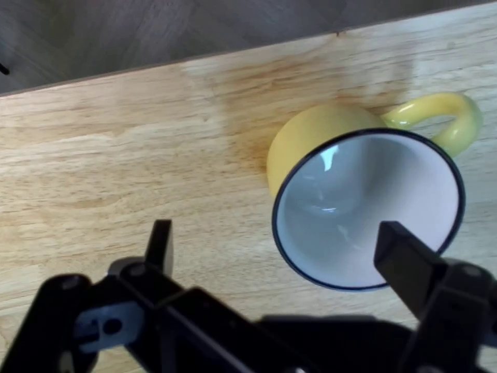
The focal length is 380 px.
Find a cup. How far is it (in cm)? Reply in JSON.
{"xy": [359, 201], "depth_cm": 27.5}
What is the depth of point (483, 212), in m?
0.288
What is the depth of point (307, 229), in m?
0.250
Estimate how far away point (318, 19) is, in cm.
88.0
